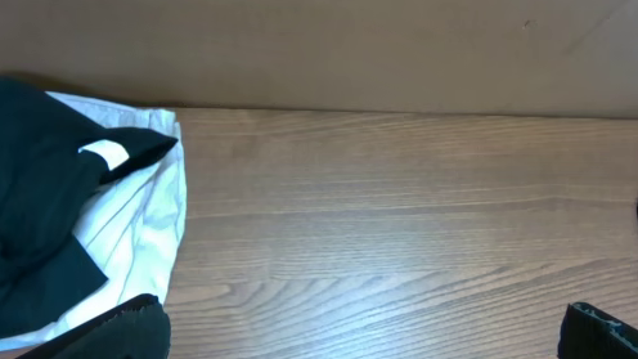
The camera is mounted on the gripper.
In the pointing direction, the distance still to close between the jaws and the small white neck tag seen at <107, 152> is 28.0 cm.
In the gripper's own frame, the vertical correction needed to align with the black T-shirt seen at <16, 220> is 11.6 cm down.
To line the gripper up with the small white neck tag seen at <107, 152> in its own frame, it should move 23.7 cm left and 8.3 cm down.
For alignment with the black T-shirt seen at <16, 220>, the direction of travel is left.
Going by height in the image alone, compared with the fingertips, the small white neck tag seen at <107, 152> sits higher.
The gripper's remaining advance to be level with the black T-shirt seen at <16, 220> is 21.6 cm.
